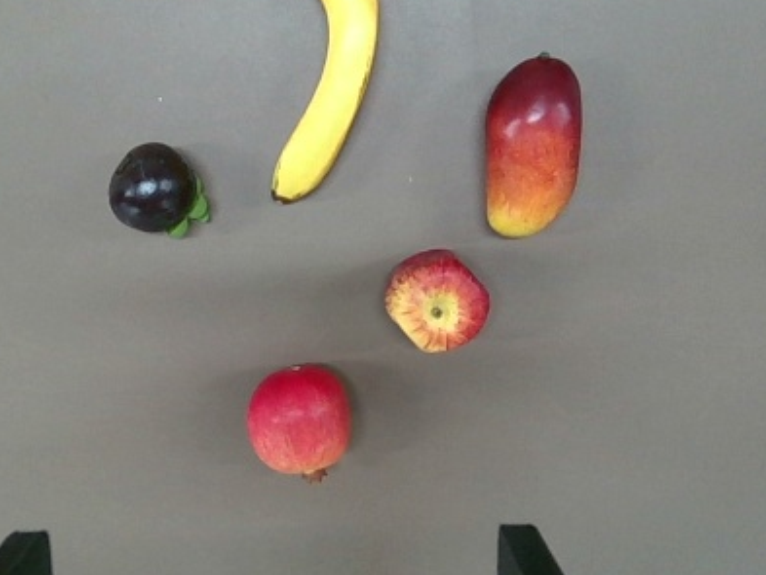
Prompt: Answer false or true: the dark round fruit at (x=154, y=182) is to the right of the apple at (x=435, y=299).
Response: false

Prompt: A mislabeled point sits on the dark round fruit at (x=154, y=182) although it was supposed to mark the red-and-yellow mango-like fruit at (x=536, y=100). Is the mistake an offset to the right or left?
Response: left

